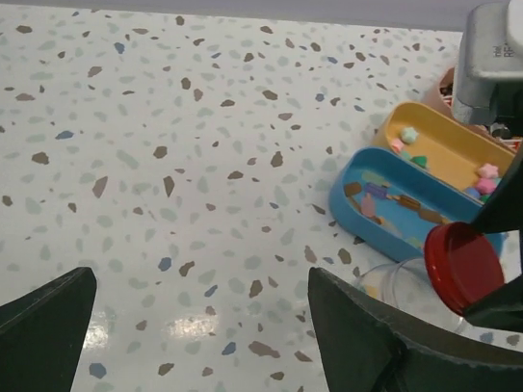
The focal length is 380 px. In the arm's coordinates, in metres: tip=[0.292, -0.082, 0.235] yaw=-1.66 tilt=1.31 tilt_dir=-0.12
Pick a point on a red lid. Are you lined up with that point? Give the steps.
Red lid: at (463, 268)
Where the gripper would land if it went straight down: (178, 349)
Offset right in the picture ≈ 0.174 m
Offset up in the picture ≈ 0.032 m
Picture right, in the arm's axes = (cos(yaw), sin(yaw)) = (cos(-1.66), sin(-1.66)) = (-0.089, -0.996)
Picture up, in the arm's axes = (-sin(yaw), cos(yaw)) = (0.996, -0.089)
Move = offset right × picture right + offset up × picture up = 0.174 × (-0.089, -0.996) + 0.032 × (0.996, -0.089) = (0.016, -0.176) m
Goal = tip + move = (0.292, -0.082) + (0.016, -0.176) = (0.308, -0.258) m
Distance to move = √(0.016² + (-0.176)²) = 0.177 m
Lined up (within 0.02 m)? 0.177 ≥ 0.02, so no
